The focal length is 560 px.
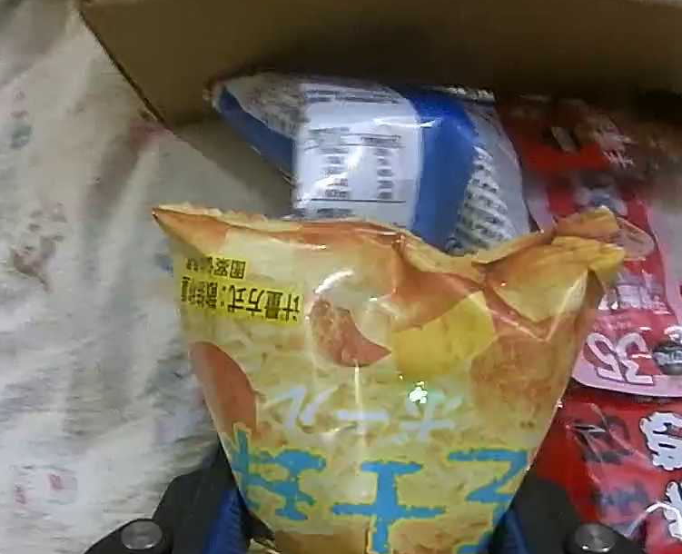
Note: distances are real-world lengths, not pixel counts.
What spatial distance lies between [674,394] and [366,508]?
0.393ft

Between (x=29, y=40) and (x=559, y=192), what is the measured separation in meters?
0.241

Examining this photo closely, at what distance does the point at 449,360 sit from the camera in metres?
0.086

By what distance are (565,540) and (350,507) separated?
0.116 feet

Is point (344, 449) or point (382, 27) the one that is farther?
point (382, 27)

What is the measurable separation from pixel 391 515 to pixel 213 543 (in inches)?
1.16

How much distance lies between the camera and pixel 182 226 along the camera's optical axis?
0.097 m

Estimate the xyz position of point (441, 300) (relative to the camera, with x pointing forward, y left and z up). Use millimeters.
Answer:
(89, -16, -4)

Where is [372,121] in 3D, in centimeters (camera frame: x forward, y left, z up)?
(13.0, -0.7, 3.7)

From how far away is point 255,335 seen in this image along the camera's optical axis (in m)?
0.090

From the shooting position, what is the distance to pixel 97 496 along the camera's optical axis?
15.4cm

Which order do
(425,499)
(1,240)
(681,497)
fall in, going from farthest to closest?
1. (1,240)
2. (681,497)
3. (425,499)

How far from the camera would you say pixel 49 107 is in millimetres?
199

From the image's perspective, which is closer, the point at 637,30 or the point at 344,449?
the point at 344,449

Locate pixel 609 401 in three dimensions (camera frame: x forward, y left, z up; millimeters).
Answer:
(148, -78, -36)

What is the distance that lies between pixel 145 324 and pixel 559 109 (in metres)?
0.168

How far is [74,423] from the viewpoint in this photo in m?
0.163

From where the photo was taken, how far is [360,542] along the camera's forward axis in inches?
3.33

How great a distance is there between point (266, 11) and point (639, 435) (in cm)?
15.5

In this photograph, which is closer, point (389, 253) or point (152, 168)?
point (389, 253)

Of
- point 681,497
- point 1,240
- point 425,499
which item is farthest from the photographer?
point 1,240

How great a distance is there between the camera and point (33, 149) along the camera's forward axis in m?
0.192

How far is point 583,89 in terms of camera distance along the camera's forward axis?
199 millimetres
